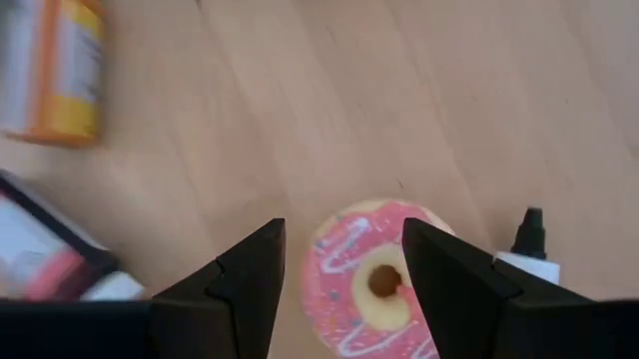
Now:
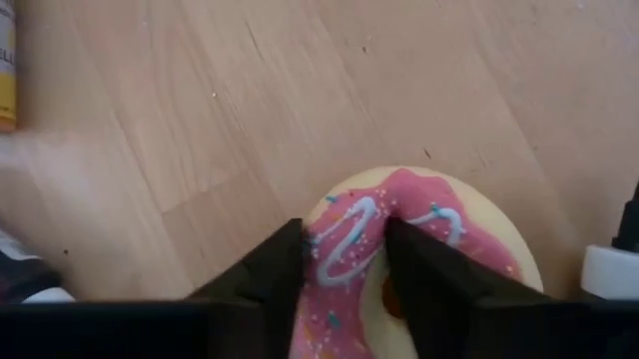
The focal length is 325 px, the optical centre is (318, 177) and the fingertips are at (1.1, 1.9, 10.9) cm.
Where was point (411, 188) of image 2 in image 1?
[398, 214]
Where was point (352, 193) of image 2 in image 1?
[354, 215]
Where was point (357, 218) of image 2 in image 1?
[354, 231]
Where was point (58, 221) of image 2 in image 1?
[119, 219]
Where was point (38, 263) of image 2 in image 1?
[107, 253]
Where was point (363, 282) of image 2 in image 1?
[355, 272]
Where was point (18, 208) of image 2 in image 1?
[85, 207]
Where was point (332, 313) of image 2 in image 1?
[334, 291]
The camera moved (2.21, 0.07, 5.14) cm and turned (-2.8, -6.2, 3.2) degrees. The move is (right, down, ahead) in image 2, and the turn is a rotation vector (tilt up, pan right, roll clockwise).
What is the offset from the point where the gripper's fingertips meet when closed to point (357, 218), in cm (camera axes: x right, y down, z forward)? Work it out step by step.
Same point in image 1: (354, 231)
Lens distortion: small
Without the rotation = (354, 231) rotated by (2.8, 6.2, -3.2) degrees = (392, 213)
Shift in x = 392 - 357 = 35 px
Pixels from centre = 392 - 318 = 74 px
Depth = (focal length * move right - pixels from centre * move ahead) / shift = (325 * 2.21 - 74 * 5.14) / 35 = (718.25 - 380.36) / 35 = 337.89 / 35 = 9.7 cm
Right of the camera = (x - centre x) * depth / focal length = (357 - 318) * 9.7 / 325 = 1.2 cm
Down from the camera = (y - centre y) * depth / focal length = (218 - 177) * 9.7 / 325 = 1.2 cm
From the fingertips = (right, down, depth) - fingertips = (1.2, 1.2, 9.7) - (1.1, 1.9, 10.9) = (0.1, -0.7, -1.2) cm
If I closed now, would that point be between the fingertips? maybe
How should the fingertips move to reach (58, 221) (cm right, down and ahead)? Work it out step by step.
Same point in image 1: (119, 219)
Lens distortion: small
Without the rotation = (119, 219) rotated by (2.8, 6.2, -3.2) degrees = (167, 210)
Shift in x = 167 - 58 = 109 px
Pixels from centre = 167 - 318 = -151 px
Depth = (focal length * move right - pixels from centre * move ahead) / shift = (325 * 2.21 - (-151) * 5.14) / 109 = (718.25 - (-776.14)) / 109 = 1494.39 / 109 = 13.7 cm
Right of the camera = (x - centre x) * depth / focal length = (58 - 318) * 13.7 / 325 = -11.0 cm
Down from the camera = (y - centre y) * depth / focal length = (221 - 177) * 13.7 / 325 = 1.9 cm
From the fingertips = (right, down, depth) - fingertips = (-11.0, 1.9, 13.7) - (1.1, 1.9, 10.9) = (-12.1, 0.0, 2.8) cm
If I closed now, would that point be between the fingertips? no
